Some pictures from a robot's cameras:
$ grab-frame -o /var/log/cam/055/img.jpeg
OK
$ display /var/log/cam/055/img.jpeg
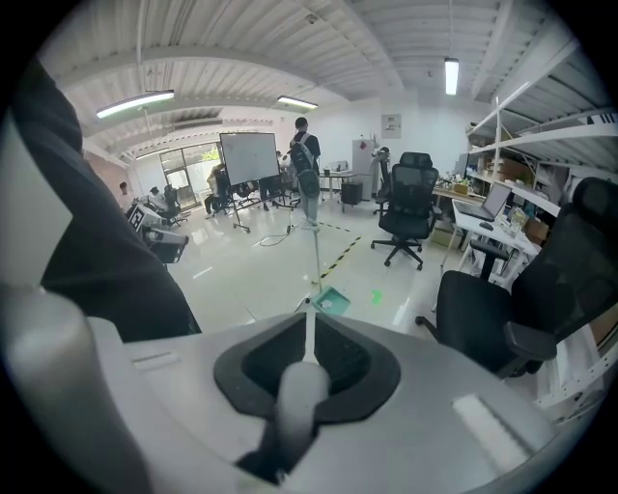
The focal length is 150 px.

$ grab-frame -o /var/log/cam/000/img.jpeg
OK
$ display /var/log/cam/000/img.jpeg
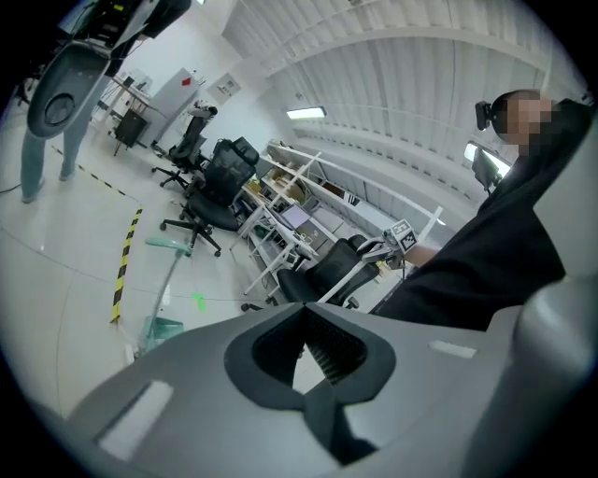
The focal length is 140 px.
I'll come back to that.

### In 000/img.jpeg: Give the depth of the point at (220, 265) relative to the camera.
The camera is 4.4 feet from the point at (220, 265).

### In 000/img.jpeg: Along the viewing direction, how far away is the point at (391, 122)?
Approximately 5.2 feet.

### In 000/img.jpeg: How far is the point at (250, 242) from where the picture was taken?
The depth is 7.5 feet.

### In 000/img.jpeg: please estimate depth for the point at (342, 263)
Estimated at 4.4 feet.

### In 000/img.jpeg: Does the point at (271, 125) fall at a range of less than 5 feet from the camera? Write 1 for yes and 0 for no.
0

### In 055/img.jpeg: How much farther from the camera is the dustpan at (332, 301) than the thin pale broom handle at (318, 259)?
0.6 feet more distance.

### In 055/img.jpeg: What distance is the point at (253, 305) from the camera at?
Maybe 3.9 feet.

